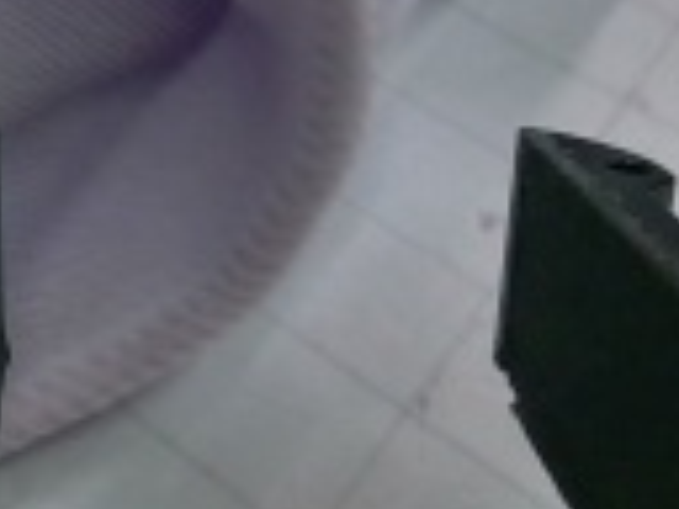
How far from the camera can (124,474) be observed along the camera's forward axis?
119 mm

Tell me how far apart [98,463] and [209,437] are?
0.012 meters

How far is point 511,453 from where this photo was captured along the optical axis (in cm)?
13.0

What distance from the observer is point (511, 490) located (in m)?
0.127

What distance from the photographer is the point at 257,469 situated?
0.402 feet

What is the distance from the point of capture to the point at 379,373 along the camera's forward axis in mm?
132

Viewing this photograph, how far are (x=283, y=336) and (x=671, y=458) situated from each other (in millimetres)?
60

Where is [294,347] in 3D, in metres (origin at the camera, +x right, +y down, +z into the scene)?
(-0.006, 0.010, 0.131)

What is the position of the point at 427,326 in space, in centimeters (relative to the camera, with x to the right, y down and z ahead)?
(0.9, 0.8, 13.6)

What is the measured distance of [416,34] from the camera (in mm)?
162

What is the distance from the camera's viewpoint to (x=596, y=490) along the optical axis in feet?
0.283

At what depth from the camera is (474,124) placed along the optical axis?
155mm

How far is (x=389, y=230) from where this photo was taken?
5.61 inches

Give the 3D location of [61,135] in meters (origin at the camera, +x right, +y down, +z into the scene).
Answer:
(-0.032, -0.014, 0.130)

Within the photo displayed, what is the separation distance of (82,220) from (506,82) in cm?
6.5

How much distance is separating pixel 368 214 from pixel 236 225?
0.021 m
